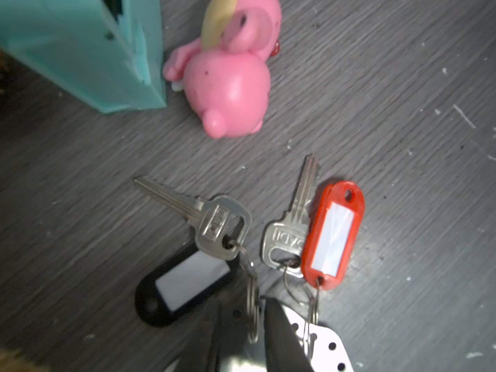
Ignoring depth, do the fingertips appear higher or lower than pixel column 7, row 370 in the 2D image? Higher.
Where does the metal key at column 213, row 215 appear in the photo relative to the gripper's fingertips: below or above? Above.
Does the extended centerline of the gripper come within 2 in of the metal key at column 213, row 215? Yep.
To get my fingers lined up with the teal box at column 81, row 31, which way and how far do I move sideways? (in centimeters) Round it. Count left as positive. 4
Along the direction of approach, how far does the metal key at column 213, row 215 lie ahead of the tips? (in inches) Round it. 1
